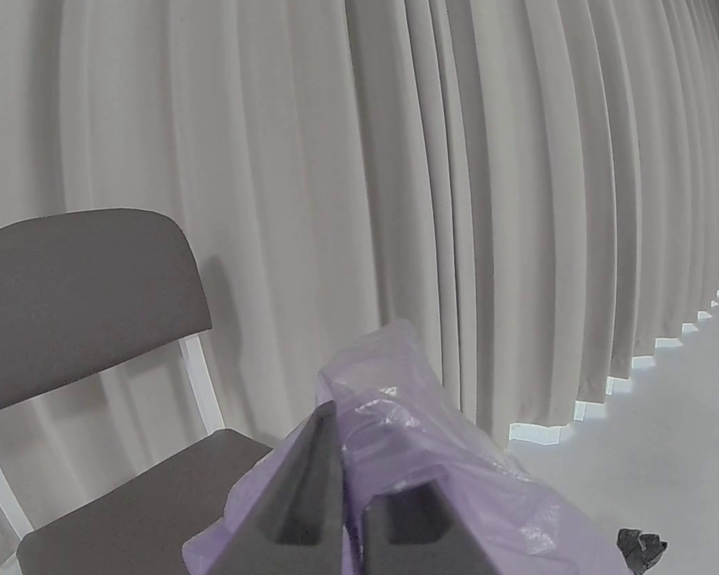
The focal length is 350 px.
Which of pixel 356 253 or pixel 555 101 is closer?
pixel 356 253

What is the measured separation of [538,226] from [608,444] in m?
0.707

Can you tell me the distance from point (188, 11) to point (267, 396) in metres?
0.751

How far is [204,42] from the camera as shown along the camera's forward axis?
48.8 centimetres

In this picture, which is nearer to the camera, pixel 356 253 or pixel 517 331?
pixel 356 253

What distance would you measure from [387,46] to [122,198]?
56.7 cm

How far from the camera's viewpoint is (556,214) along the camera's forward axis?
0.847 meters

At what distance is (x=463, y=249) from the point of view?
0.708m

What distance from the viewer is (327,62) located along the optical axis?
0.550m

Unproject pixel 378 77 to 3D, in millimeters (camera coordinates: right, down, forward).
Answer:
(43, -411, 616)

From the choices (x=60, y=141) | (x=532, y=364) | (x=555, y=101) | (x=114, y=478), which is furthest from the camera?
(x=532, y=364)

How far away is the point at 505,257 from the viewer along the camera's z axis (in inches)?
31.46

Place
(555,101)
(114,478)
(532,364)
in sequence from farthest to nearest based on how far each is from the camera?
(532,364), (555,101), (114,478)

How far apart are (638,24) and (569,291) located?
1.079 metres

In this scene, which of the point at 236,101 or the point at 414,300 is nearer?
the point at 236,101

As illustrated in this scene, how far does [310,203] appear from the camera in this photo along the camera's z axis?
639mm

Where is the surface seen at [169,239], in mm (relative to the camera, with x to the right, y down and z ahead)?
(-282, -65, 479)

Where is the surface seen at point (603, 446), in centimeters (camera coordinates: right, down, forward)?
(72.7, 50.4, 91.9)

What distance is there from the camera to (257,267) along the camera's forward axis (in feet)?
1.911

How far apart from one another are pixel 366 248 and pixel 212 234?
284 mm

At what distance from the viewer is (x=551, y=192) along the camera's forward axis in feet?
2.755

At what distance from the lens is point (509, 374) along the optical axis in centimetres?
88.7

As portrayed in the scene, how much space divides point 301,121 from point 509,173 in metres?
0.485
